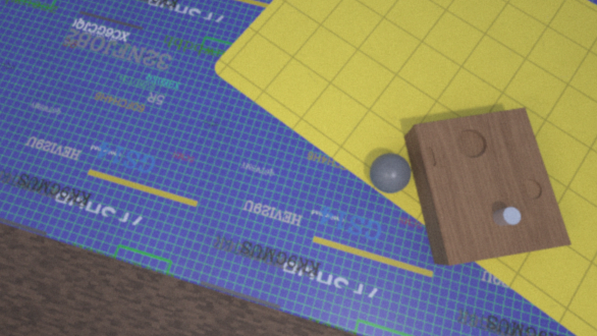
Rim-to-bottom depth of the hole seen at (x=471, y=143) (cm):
0.6
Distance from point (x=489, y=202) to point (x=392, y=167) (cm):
9.9
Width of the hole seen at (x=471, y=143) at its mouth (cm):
3.0
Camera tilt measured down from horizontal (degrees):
77
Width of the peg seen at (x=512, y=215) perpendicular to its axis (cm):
1.6
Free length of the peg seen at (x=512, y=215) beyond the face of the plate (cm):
1.9
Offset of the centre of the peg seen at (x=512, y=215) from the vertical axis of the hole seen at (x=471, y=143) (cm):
7.7
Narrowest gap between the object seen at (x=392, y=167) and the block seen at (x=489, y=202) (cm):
0.9
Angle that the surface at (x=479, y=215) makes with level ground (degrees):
0
